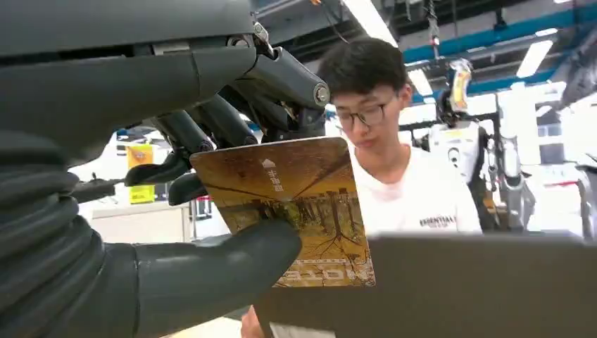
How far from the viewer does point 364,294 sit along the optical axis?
21.9cm

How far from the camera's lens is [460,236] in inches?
7.05

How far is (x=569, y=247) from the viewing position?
0.157 meters

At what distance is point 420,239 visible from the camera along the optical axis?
18.9 centimetres

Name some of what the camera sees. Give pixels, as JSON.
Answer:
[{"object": "seated person", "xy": [394, 161]}, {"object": "brown-and-gold card", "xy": [295, 211]}]
